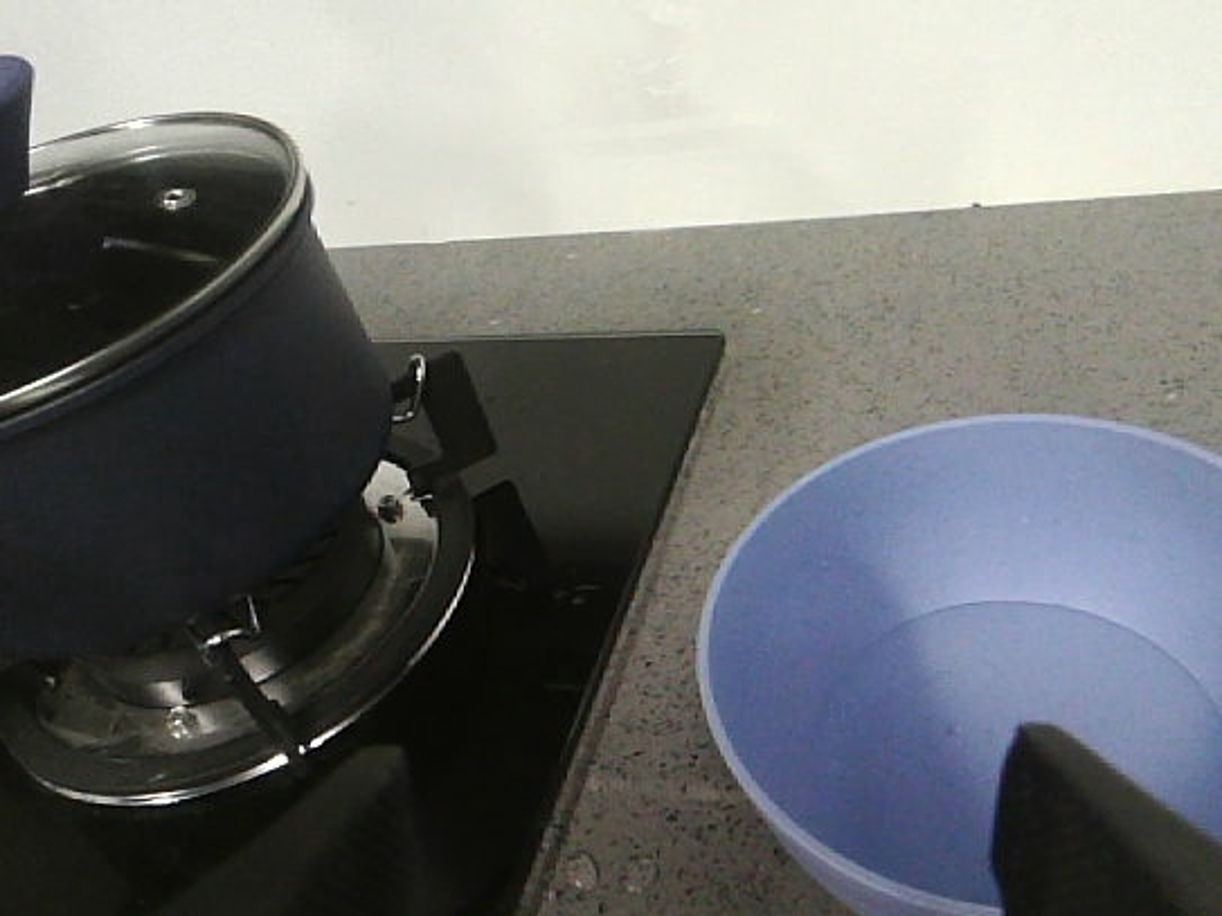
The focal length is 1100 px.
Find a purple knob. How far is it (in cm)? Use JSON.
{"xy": [5, 73], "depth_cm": 29.7}
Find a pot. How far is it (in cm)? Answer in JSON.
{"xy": [190, 394], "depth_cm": 28.4}
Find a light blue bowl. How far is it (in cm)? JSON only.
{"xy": [968, 579], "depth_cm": 32.9}
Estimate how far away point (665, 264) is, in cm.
54.9
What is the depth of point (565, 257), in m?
0.575
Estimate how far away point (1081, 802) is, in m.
0.094
